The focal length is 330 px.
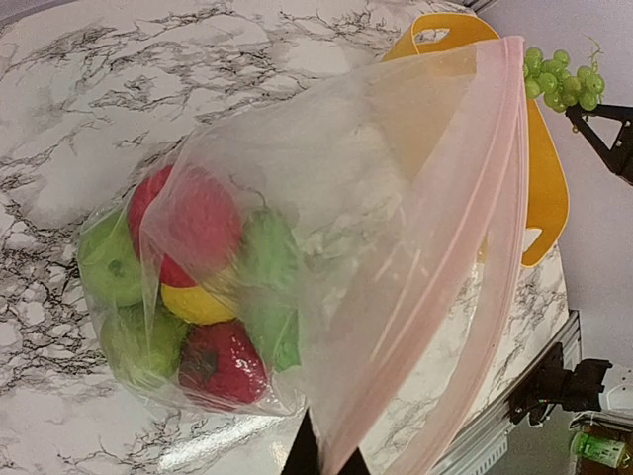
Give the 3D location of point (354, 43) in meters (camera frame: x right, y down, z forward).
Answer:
(0.043, -0.272, 0.396)

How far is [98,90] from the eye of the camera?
0.26 m

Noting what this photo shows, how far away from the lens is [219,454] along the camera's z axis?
282mm

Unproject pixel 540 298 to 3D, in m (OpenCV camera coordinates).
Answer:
(0.408, 0.102, 0.529)

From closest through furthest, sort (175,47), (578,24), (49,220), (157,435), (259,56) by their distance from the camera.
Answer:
(49,220)
(157,435)
(175,47)
(259,56)
(578,24)

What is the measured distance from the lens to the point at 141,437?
25.3 centimetres

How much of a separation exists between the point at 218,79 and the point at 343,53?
0.563ft

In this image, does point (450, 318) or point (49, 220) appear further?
point (450, 318)

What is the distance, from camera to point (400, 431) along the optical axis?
0.37 meters

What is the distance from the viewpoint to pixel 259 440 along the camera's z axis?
0.989 ft

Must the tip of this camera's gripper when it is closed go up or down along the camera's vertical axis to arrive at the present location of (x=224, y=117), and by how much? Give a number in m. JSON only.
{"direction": "up", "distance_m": 0.183}

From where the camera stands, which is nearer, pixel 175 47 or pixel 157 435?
pixel 157 435

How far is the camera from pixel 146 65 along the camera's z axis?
0.932 feet

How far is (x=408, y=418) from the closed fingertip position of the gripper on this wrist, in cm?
35.0

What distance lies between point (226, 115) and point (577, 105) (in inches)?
13.82

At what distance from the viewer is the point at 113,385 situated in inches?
9.83

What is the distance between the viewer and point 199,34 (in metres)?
0.31

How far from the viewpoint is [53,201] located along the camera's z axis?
24.0 centimetres

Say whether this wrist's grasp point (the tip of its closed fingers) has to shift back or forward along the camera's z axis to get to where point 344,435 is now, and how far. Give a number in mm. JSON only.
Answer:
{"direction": "back", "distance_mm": 22}

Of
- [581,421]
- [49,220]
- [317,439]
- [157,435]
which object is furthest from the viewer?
[581,421]

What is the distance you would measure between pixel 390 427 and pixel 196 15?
1.803ft

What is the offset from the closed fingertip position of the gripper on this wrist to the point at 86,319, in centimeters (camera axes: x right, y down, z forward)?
(-21.6, 1.5, 15.4)

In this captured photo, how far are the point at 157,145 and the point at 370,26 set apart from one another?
343 mm

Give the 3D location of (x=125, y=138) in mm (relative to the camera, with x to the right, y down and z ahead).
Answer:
(-191, -102, 273)

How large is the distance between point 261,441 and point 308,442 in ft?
0.94

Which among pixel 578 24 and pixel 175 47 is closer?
pixel 175 47

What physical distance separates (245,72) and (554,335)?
0.71 meters
